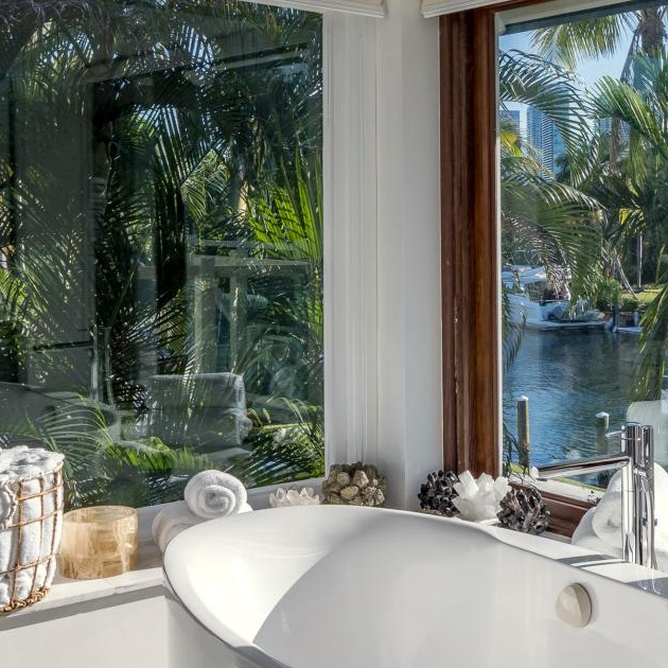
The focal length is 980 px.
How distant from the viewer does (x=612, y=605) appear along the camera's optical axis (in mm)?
1958

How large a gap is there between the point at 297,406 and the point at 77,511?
0.77 m

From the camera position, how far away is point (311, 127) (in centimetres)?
312

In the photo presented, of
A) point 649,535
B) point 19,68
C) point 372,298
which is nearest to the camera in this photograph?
point 649,535

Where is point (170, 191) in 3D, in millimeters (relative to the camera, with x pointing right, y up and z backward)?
(-471, 412, -2874)

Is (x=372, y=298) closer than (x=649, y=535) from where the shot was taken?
No

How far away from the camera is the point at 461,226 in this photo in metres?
3.10

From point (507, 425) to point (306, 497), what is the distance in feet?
2.23

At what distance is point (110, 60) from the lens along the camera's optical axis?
2.76 metres

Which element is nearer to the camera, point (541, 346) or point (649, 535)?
point (649, 535)

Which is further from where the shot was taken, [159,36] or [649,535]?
[159,36]

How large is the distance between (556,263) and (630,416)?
506 millimetres

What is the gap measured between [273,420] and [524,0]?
148cm

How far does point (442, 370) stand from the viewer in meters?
3.11

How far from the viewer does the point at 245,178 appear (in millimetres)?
3005

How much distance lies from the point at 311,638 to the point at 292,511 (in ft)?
1.03

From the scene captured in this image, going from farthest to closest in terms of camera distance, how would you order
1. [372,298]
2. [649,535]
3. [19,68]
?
1. [372,298]
2. [19,68]
3. [649,535]

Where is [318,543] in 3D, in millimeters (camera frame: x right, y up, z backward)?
(-38, -523, -2448)

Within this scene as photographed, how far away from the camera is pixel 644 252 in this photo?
2680 millimetres

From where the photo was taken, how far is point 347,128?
312 centimetres

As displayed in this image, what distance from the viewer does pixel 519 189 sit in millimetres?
2998

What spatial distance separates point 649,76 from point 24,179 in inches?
66.9

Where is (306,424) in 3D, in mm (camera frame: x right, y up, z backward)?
(-85, -290, -3141)
